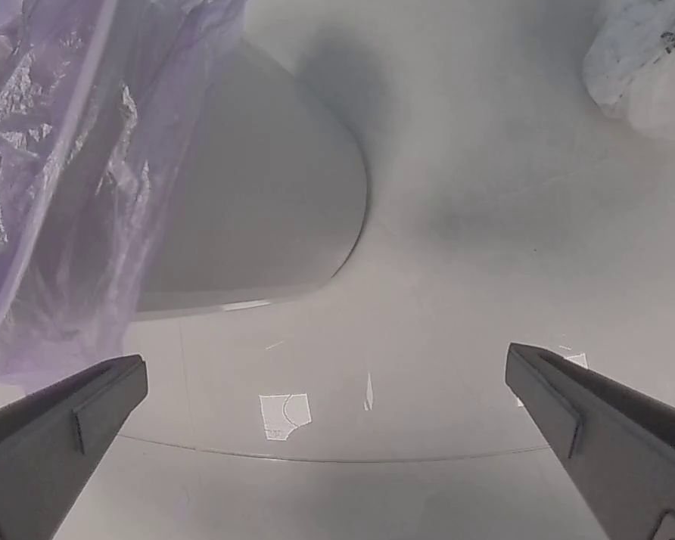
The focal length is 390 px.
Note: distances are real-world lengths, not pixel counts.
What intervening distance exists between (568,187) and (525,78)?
0.089 metres

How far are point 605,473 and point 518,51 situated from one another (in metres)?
0.290

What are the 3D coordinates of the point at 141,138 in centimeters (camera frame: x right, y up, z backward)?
(-5.9, 3.7, -10.5)

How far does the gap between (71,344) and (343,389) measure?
225mm

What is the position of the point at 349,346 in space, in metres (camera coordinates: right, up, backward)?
(0.009, -0.060, -0.313)

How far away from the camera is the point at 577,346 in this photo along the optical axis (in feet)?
0.757

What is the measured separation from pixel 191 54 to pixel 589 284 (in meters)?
0.254

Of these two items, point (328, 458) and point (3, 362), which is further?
point (328, 458)

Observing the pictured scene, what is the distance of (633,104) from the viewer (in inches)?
7.67

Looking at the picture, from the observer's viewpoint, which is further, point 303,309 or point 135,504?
point 135,504

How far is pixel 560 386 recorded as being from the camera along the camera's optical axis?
0.080m

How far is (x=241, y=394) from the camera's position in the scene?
35.9 centimetres

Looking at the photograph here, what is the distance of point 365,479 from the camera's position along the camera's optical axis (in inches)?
11.63

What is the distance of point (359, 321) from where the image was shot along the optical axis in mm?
310

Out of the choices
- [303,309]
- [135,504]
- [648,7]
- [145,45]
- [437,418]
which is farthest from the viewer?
[135,504]

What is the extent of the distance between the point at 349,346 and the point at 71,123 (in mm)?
260

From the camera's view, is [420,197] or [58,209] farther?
[420,197]

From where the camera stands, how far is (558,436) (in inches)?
3.17

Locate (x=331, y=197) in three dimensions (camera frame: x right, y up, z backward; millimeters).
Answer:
(-4, 48, -258)

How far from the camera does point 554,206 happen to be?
0.799ft

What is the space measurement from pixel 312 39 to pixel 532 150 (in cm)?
23.6

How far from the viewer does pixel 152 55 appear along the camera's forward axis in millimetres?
98

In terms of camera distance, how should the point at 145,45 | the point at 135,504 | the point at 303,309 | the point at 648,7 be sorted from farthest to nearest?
the point at 135,504, the point at 303,309, the point at 648,7, the point at 145,45
